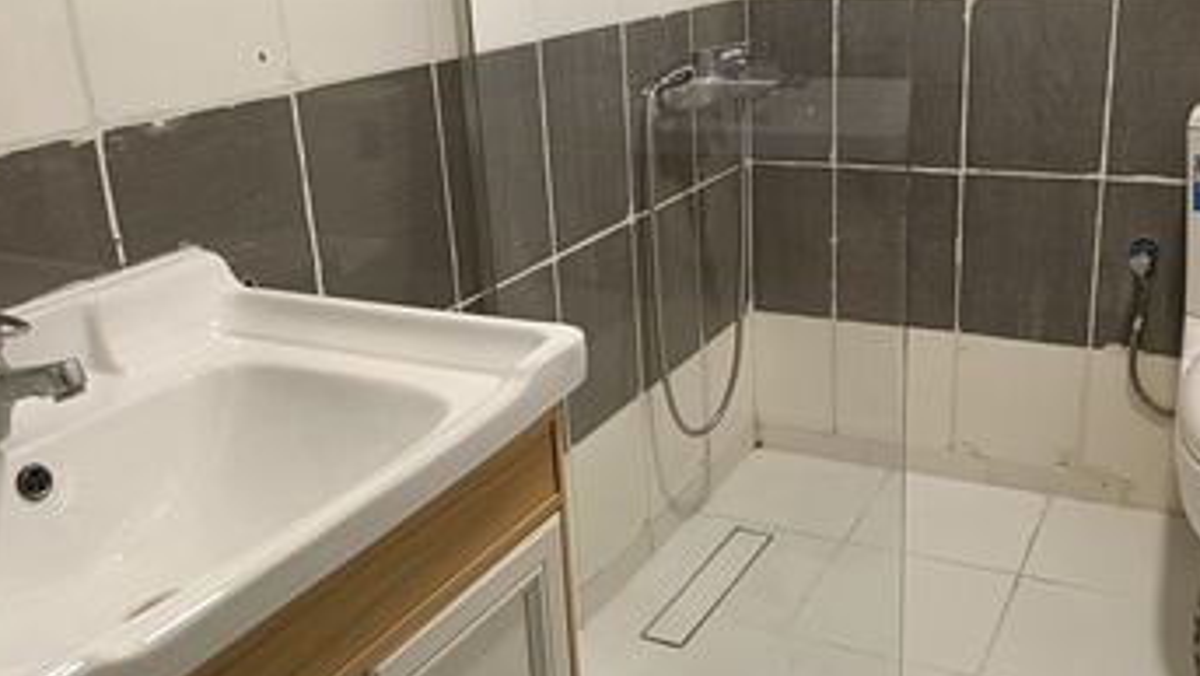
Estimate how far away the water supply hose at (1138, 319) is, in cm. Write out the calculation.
Opposite edges: (1139, 237), (1155, 417)
Physical size ≈ 32.7 cm
Apparent size = √((1155 − 1139)² + (417 − 237)²) = 181 px
Focal length ≈ 1150 px
Depth = focal length × physical size ÷ apparent size = 1150 × 32.7 ÷ 181 = 207.8 cm
